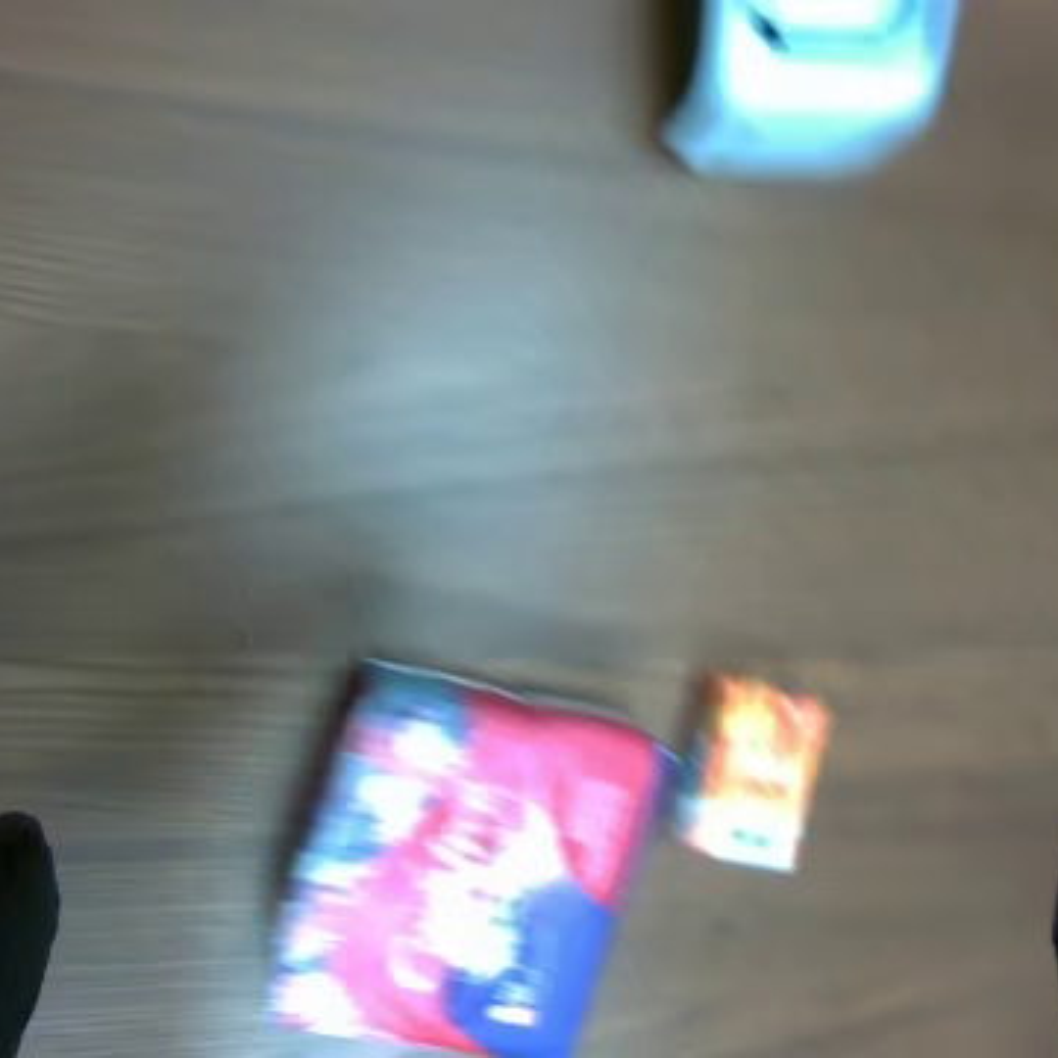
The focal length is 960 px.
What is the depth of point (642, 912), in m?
0.429
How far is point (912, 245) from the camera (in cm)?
44.1
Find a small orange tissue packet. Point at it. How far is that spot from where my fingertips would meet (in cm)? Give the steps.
Where the fingertips would meet: pixel (529, 870), depth ≈ 9.5 cm
Small orange tissue packet: pixel (753, 759), depth ≈ 40.3 cm
Ahead = object depth - fingertip depth = 40.3 - 9.5 = 30.8 cm
Right of the fingertips ≈ 9.2 cm
Down from the fingertips ≈ 6.2 cm
Total distance = √(ahead² + right² + down²) = √(30.8² + 9.2² + 6.2²) = 32.7 cm
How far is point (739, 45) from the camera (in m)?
0.341
